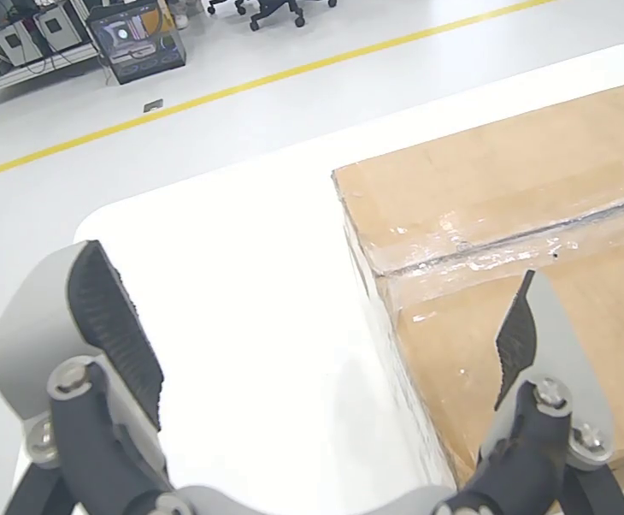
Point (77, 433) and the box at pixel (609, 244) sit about 25.3 cm from each other.
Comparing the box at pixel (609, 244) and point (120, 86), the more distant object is point (120, 86).
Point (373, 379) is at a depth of 34.6 cm.
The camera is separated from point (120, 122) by 244.2 cm.
